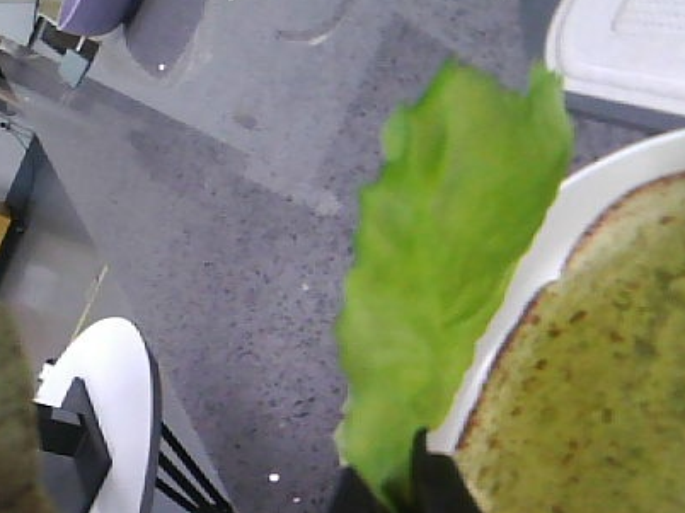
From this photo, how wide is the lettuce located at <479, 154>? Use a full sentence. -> The real-world width of the lettuce located at <479, 154> is close to 2.3 cm.
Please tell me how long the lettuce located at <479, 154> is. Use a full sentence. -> The true length of the lettuce located at <479, 154>, not its pixel size, is 5.4 cm.
